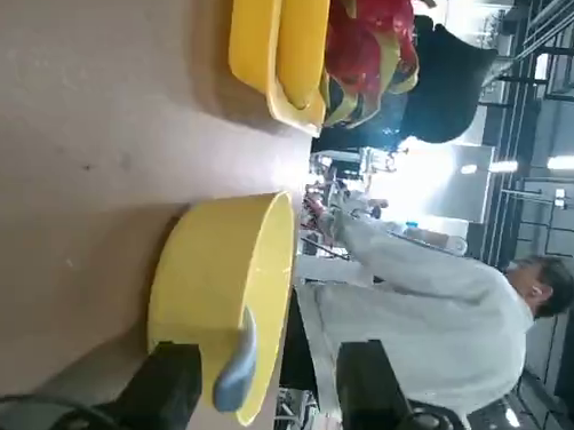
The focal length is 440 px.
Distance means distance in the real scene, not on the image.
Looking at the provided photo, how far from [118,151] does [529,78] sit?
265.35 inches

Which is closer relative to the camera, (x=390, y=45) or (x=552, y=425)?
(x=390, y=45)

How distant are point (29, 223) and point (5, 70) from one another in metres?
0.040

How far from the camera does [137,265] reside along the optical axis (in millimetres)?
187

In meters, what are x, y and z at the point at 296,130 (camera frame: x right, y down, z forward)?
(0.011, -0.095, 0.502)

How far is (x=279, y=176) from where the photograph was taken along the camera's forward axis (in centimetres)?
45.0

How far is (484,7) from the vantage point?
5.641 m

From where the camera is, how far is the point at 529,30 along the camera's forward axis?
221.33 inches

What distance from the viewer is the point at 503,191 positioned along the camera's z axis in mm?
6476

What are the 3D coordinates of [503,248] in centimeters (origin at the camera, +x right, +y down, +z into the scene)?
(328.3, 51.2, 657.6)

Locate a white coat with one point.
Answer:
(423,293)

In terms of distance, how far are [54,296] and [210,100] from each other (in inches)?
5.49

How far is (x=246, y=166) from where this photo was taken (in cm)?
32.7

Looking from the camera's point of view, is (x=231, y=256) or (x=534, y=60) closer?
(x=231, y=256)

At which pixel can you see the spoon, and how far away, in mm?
(237, 364), 147 mm

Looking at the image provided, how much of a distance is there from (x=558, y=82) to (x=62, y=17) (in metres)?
6.649

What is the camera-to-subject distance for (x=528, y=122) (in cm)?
594.7

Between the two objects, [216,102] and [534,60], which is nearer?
[216,102]

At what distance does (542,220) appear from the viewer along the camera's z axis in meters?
5.936
